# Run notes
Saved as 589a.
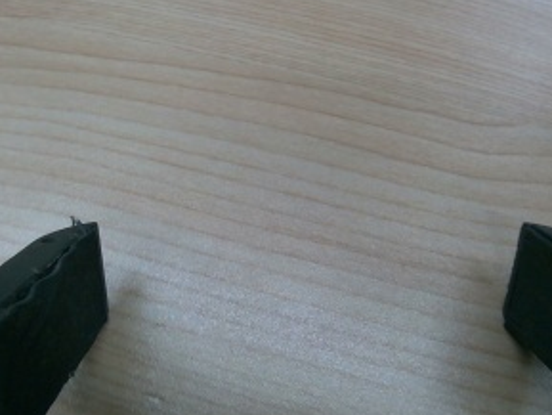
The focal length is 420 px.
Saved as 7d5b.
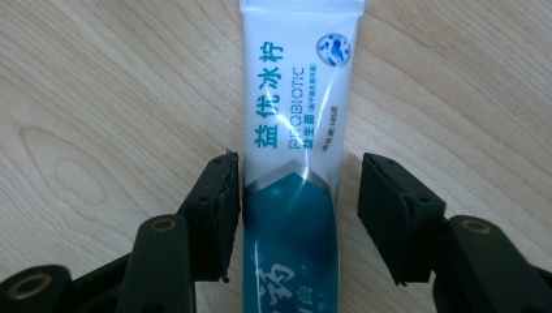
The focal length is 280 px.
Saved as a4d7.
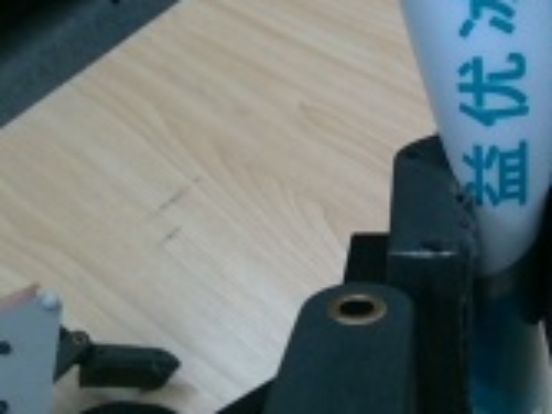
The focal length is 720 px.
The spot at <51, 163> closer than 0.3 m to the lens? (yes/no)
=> no
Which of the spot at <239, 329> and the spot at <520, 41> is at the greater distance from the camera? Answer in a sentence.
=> The spot at <239, 329> is the more distant one.
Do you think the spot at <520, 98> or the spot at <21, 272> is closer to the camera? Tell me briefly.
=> The spot at <520, 98>, it seems.
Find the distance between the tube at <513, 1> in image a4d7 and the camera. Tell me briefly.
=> About 0.072 m.
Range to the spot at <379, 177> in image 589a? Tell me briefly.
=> Close to 0.113 m.
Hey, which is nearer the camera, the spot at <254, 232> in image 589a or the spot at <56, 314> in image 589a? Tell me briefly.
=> the spot at <56, 314> in image 589a
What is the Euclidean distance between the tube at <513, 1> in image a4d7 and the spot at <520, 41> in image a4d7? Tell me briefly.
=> About 0.005 m apart.
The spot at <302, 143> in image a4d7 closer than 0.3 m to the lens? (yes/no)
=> no
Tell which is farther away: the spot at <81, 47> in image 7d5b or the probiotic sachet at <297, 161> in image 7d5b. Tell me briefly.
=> Probably the spot at <81, 47> in image 7d5b.
